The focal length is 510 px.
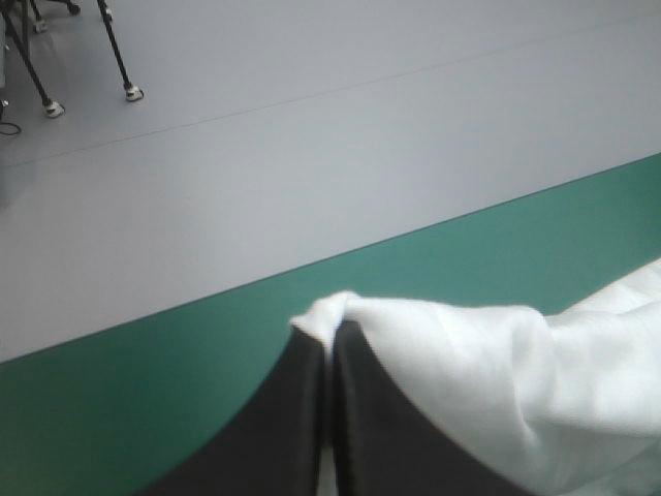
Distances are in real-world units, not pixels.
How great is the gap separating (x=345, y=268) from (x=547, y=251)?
0.858ft

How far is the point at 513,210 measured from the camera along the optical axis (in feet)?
2.357

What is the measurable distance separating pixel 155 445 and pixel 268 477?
50.8 cm

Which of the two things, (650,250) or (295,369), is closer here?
(295,369)

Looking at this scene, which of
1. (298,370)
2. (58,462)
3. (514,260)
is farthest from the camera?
(514,260)

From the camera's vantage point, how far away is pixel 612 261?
64.6cm

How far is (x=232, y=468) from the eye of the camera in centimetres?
6.3

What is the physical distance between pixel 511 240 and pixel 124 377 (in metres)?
0.501

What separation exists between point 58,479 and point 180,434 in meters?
0.114

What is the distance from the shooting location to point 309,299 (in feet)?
2.042

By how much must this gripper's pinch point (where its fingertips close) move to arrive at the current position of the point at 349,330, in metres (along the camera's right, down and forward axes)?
(0.003, -0.009, -0.011)

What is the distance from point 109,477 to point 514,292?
1.561 ft

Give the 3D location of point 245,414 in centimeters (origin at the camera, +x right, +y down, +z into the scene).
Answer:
(-1.2, 2.9, 7.8)

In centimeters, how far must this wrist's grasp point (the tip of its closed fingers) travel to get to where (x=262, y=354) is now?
47.1

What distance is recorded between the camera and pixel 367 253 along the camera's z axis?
26.43 inches

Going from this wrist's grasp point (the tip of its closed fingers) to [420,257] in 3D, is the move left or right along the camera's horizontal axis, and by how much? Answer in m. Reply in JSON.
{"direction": "right", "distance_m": 0.121}

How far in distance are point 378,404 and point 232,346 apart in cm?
52.4

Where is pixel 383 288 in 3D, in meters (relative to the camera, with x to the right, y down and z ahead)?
(0.071, 0.082, 0.629)

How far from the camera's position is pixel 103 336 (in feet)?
1.957

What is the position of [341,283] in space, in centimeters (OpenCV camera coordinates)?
(1.9, 7.7, 63.8)

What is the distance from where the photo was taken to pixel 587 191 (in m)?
0.741

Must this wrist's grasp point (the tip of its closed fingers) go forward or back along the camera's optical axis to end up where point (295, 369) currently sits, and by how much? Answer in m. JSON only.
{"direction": "back", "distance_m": 0.028}

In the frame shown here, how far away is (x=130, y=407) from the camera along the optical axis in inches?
21.00

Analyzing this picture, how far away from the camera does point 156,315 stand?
0.614 m

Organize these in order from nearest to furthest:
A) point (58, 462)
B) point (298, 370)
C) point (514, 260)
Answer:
point (298, 370) < point (58, 462) < point (514, 260)

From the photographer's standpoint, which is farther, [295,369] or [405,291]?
[405,291]
